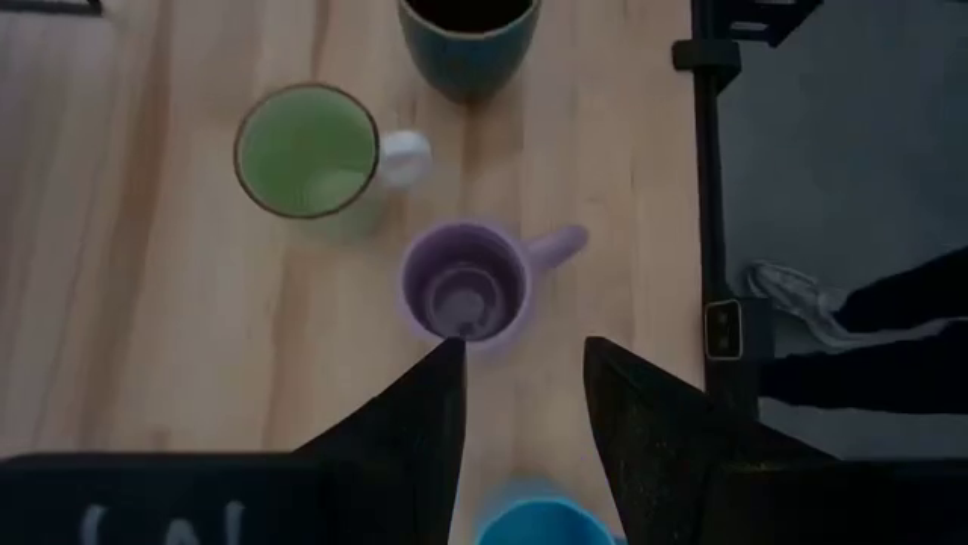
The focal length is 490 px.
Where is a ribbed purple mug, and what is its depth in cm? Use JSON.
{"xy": [472, 270], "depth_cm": 33.1}
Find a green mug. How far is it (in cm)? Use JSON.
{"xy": [321, 168], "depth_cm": 38.2}
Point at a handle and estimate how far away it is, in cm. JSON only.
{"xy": [552, 249], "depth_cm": 30.5}
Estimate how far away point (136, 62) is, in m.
0.414
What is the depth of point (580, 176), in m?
0.414
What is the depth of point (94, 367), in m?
0.367
